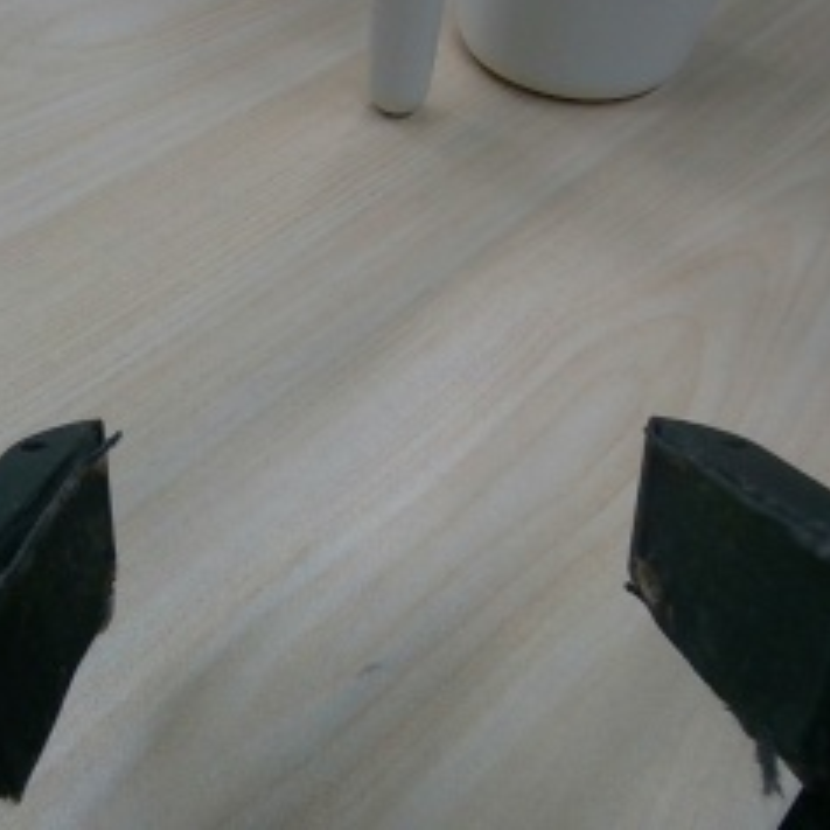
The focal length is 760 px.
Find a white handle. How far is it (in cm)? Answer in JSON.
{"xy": [411, 64], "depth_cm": 20.2}
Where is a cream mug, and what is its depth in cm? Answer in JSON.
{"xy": [579, 43], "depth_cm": 20.3}
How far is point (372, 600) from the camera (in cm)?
13.3
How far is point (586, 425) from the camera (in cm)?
15.6
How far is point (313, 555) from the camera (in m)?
0.138
